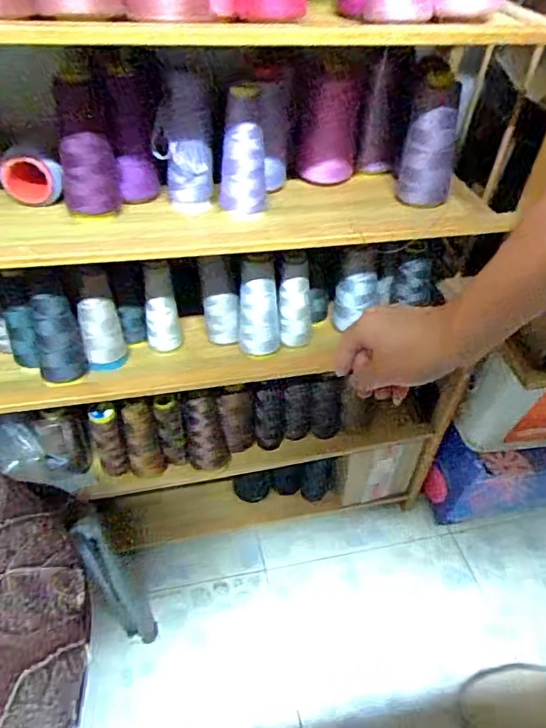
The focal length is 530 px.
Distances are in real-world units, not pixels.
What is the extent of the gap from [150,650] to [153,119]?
0.603 m

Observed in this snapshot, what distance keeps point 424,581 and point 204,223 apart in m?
0.584

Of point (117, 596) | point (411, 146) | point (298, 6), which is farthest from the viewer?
point (117, 596)

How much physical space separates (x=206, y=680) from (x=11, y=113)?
0.652 metres

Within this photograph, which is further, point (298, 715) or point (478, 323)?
point (298, 715)

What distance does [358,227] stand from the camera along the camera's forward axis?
0.460 meters

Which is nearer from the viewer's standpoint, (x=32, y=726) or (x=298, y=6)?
(x=32, y=726)

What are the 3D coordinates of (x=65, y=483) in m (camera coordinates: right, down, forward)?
(-0.232, 0.133, 0.590)

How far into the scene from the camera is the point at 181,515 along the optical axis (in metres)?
0.746

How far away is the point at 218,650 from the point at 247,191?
558 mm

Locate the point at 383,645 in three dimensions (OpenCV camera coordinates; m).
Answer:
(0.143, 0.364, 0.681)

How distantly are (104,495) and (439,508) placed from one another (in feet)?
1.581

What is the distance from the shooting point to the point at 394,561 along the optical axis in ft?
2.496

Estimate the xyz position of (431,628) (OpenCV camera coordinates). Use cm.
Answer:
(21.0, 35.2, 70.1)

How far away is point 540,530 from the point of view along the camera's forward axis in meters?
0.815

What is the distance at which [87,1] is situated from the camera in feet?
1.090

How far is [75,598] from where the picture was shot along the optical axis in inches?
10.69

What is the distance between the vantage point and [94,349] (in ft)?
1.741

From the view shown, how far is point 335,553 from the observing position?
76.5cm

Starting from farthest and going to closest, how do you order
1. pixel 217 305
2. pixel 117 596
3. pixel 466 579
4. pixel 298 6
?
1. pixel 466 579
2. pixel 117 596
3. pixel 217 305
4. pixel 298 6

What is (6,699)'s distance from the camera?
233mm

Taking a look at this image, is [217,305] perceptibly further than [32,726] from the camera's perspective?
Yes

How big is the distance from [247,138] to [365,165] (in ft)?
0.520
